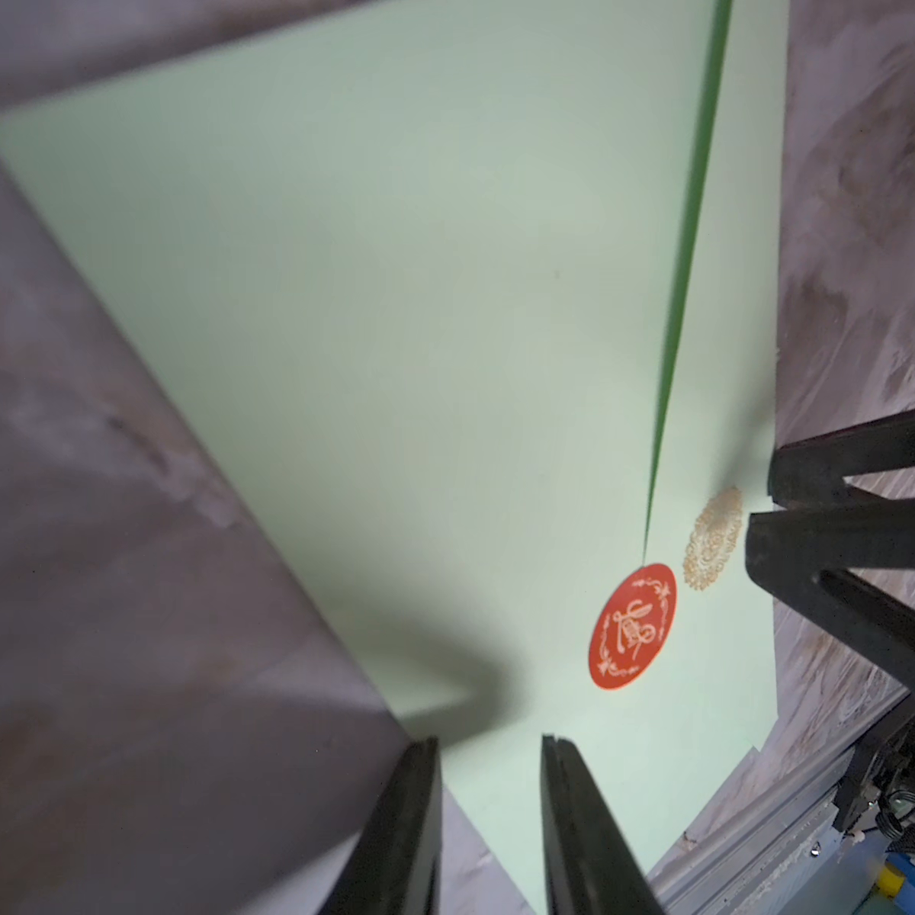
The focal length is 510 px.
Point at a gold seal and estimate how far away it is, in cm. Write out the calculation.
Position in the image: (717, 525)
Edge pixels: (690, 586), (737, 488)
Size in pixels = √((737 − 690)² + (586 − 488)²) = 109 px
True size ≈ 2.6 cm
Distance = focal length × true size ÷ size in pixels = 510 × 2.6 ÷ 109 = 12.2 cm
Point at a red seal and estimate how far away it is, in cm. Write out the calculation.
Position in the image: (636, 618)
Edge pixels: (602, 688), (664, 565)
Size in pixels = √((664 − 602)² + (688 − 565)²) = 138 px
True size ≈ 3.1 cm
Distance = focal length × true size ÷ size in pixels = 510 × 3.1 ÷ 138 = 11.5 cm
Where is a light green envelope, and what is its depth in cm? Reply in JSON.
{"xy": [361, 214], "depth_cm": 6.0}
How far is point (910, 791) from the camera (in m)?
0.339
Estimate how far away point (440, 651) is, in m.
0.089
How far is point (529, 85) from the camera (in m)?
0.066
